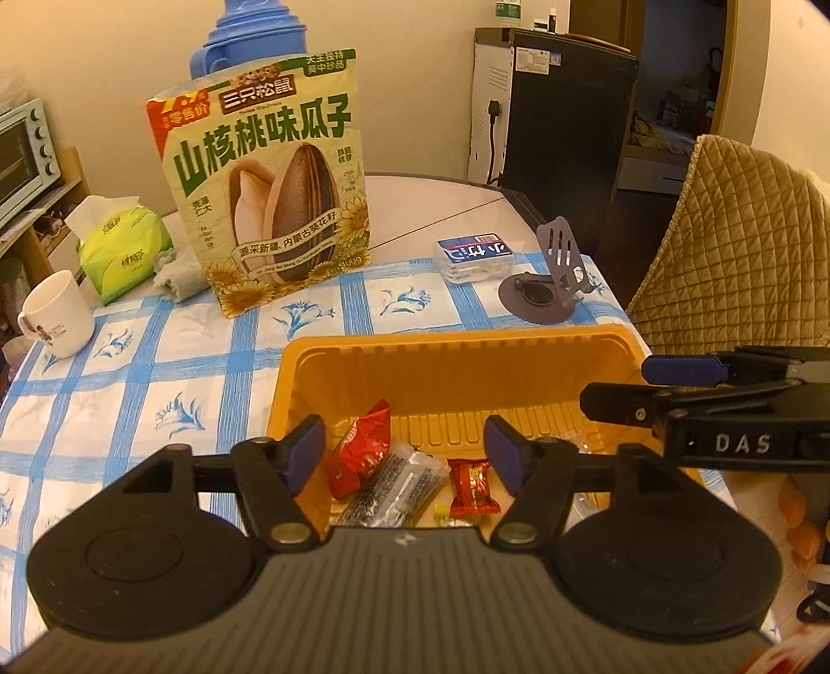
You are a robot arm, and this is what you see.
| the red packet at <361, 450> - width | 3.0 cm |
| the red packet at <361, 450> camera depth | 24.3 cm |
